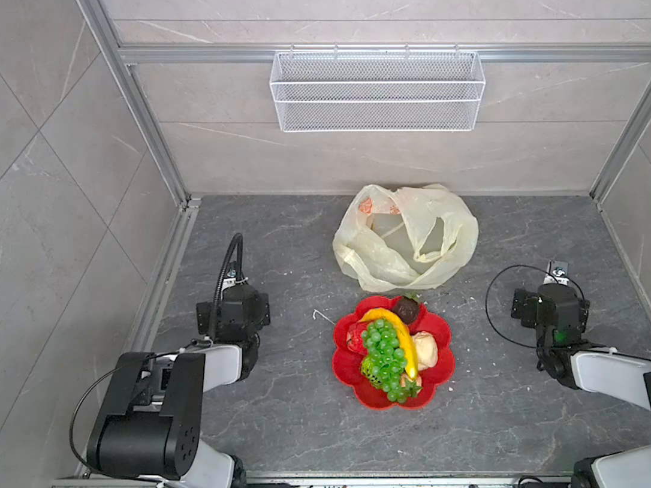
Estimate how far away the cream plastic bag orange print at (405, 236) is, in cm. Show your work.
Actual size: about 33.4 cm
Edge pixels: (332, 235), (478, 238)
Size in the image = sqrt((478 - 332)^2 + (238 - 235)^2) = 146 px
Focal length: about 440 px
Depth = focal length * actual size / size in the image = 440 * 33.4 / 146 = 100.7 cm
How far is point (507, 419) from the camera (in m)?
0.851
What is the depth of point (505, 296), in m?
1.023
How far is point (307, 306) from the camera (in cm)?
101.2
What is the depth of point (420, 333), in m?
0.905
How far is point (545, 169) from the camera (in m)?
1.203
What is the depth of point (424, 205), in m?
1.008
